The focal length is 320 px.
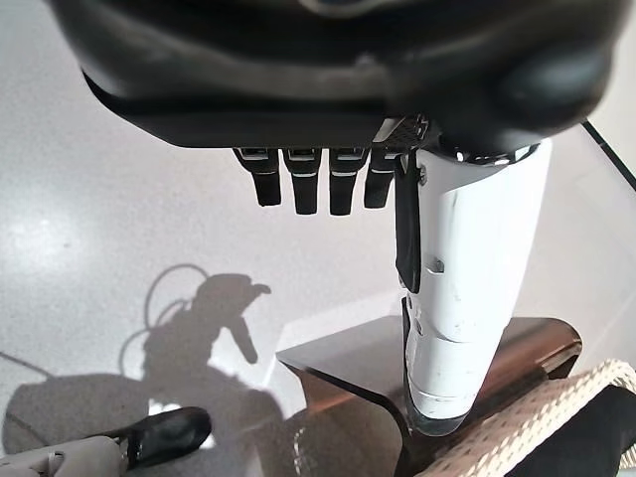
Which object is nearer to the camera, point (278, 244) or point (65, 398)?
point (65, 398)

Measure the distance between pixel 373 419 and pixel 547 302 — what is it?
2.452 feet

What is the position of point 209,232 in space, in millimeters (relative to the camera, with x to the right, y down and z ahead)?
(-238, -5, 650)

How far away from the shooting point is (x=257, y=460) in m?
0.532

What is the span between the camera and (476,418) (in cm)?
27.8

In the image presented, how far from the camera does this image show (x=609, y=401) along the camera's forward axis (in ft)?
0.919

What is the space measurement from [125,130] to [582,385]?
82.1 cm

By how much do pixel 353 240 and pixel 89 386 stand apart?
0.561 m

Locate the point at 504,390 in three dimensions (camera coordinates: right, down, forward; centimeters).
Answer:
(16.8, 14.7, 30.3)

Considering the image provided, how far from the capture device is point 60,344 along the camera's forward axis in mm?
488

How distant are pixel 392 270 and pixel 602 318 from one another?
905 millimetres

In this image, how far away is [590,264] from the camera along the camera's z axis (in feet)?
4.015

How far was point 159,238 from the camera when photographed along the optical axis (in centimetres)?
60.7

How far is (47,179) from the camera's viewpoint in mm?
572

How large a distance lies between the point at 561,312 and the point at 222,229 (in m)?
1.090

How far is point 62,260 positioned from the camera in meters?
0.532

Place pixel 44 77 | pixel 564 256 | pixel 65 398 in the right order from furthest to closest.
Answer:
pixel 564 256 → pixel 44 77 → pixel 65 398

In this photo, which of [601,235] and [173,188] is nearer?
[173,188]

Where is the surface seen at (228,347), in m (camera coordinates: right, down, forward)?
(-0.178, 0.204, 0.580)

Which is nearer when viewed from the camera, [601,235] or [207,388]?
[207,388]

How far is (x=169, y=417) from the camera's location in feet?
1.627

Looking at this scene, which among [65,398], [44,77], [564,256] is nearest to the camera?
[65,398]

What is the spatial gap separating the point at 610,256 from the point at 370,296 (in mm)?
1205
